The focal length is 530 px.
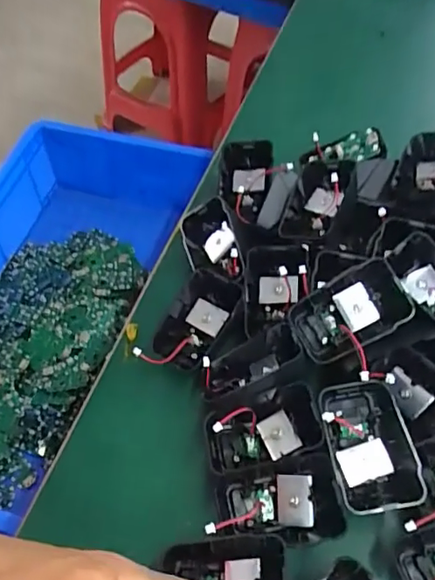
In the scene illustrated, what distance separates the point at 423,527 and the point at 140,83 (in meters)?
1.904

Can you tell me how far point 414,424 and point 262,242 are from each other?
16.0cm

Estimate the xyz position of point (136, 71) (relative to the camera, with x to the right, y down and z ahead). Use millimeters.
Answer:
(-285, -765, 1877)

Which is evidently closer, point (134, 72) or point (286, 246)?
point (286, 246)

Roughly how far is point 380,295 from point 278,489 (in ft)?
0.435

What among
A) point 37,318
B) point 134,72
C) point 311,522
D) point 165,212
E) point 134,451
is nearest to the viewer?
point 311,522

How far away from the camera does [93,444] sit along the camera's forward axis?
0.345 m

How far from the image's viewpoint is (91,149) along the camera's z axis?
94.6 cm

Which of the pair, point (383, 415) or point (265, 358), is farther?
point (265, 358)

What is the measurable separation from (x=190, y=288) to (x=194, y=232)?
60 millimetres

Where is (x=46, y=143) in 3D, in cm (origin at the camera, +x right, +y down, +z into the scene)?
(-31.2, -26.6, 96.2)

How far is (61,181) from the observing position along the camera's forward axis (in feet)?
3.289

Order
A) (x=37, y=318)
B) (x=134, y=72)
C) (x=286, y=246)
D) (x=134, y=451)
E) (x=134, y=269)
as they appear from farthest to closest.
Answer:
1. (x=134, y=72)
2. (x=134, y=269)
3. (x=37, y=318)
4. (x=286, y=246)
5. (x=134, y=451)

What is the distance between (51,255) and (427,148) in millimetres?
662

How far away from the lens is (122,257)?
2.912 ft

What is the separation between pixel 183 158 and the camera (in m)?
0.898

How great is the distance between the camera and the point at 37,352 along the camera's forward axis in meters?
0.783

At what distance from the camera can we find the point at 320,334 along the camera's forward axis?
13.58 inches

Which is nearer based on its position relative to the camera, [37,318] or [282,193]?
[282,193]

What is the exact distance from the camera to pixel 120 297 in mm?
851

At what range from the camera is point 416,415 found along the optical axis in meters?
0.312

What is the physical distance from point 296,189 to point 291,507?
234 millimetres

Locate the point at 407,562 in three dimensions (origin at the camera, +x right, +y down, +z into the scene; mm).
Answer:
(101, 146, 278)
